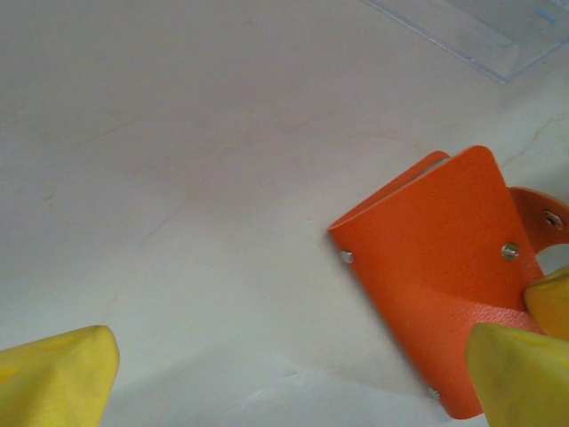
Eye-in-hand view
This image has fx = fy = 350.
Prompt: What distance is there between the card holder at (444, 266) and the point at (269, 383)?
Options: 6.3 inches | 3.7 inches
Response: 3.7 inches

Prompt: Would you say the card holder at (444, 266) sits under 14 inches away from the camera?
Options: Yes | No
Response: Yes

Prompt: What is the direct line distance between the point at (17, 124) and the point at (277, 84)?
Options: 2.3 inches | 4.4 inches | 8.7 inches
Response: 4.4 inches

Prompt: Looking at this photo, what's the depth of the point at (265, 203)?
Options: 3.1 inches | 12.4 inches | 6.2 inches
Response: 6.2 inches

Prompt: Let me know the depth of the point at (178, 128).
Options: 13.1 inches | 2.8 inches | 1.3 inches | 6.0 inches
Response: 6.0 inches

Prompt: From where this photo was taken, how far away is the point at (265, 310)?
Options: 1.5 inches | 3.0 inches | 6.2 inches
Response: 6.2 inches

